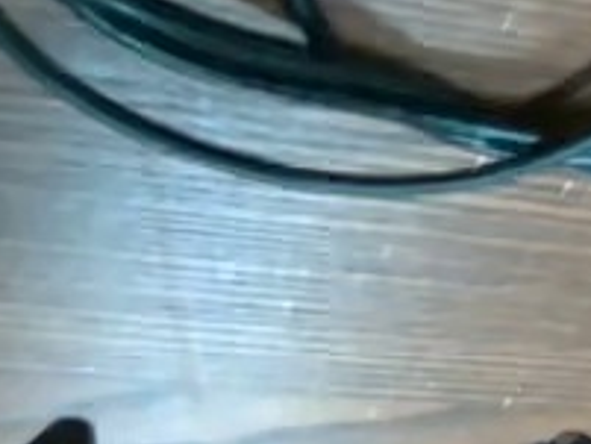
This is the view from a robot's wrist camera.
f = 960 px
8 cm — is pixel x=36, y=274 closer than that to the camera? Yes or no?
No
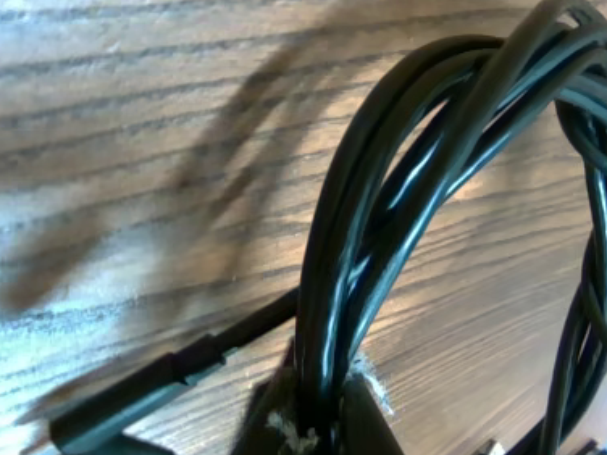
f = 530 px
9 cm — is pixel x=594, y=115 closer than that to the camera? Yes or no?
No
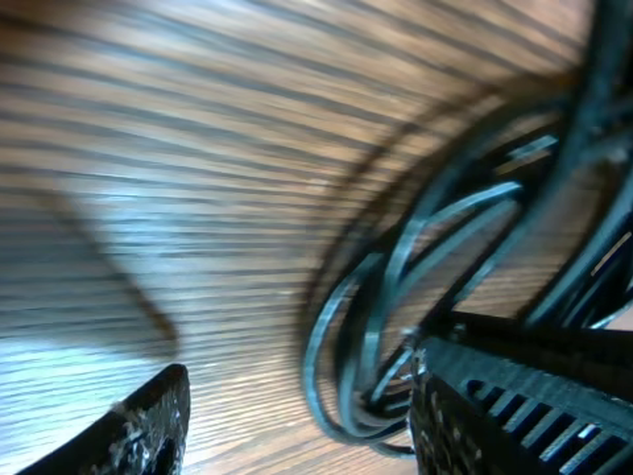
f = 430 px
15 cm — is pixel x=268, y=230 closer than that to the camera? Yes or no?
Yes
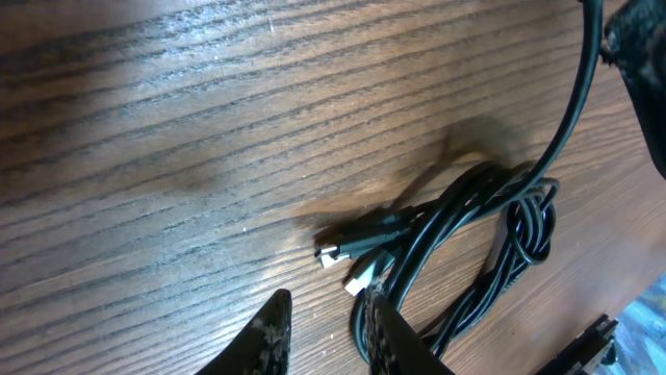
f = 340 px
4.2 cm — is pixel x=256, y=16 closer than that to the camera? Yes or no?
No
